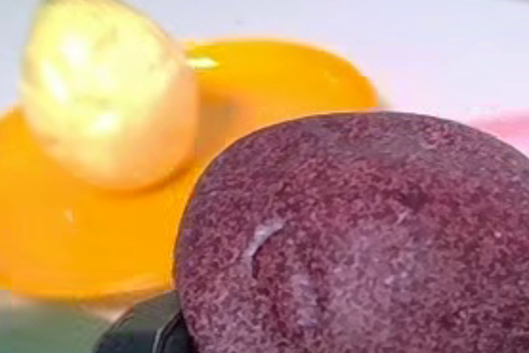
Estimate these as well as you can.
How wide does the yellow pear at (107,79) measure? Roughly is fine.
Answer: About 7 cm.
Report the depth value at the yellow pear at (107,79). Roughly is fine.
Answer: About 29 cm.
